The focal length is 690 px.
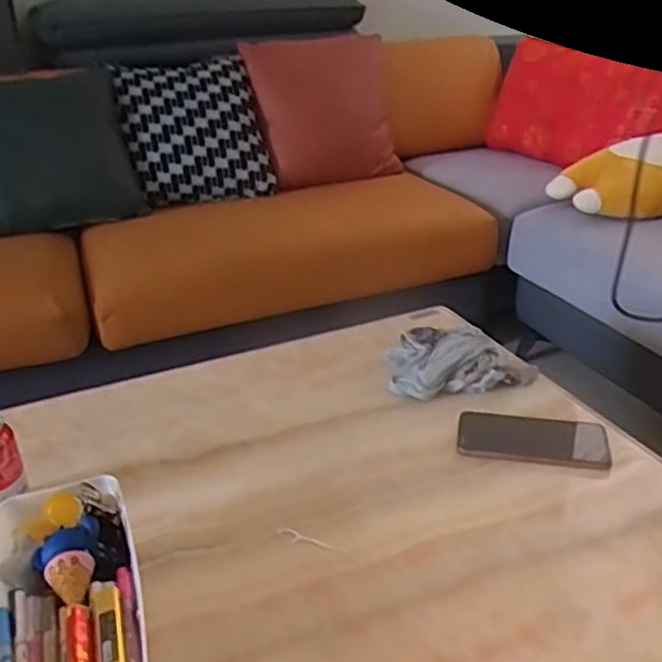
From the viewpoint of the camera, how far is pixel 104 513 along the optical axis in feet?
2.013

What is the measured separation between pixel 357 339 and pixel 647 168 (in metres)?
0.814

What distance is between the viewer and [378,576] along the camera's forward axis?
2.038 ft

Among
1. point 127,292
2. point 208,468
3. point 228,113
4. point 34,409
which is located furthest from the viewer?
point 228,113

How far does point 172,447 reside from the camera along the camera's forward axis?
82.7 centimetres

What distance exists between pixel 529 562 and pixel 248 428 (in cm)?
37.5

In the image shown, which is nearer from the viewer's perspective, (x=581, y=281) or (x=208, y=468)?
(x=208, y=468)

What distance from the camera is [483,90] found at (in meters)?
2.346

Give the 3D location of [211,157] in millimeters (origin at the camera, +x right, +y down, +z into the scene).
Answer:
(-311, -451, 1801)

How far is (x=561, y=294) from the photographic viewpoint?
4.810 ft

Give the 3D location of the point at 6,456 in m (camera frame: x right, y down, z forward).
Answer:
(-0.310, 0.120, 0.661)

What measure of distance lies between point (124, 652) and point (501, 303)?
1.419 meters

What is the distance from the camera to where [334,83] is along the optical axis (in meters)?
1.944

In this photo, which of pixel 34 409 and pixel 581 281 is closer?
pixel 34 409

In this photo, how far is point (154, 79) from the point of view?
1898 millimetres

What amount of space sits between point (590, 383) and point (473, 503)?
3.763 feet

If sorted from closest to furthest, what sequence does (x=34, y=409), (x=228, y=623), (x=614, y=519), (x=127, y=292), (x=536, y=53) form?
(x=228, y=623)
(x=614, y=519)
(x=34, y=409)
(x=127, y=292)
(x=536, y=53)

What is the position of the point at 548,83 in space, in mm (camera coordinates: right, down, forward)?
(664, -755, 2113)

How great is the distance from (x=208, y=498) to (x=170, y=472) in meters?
0.061

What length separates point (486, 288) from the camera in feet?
5.682

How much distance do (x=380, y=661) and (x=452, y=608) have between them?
7.8cm

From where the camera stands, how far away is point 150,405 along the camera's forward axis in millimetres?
857

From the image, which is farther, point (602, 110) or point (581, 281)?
point (602, 110)
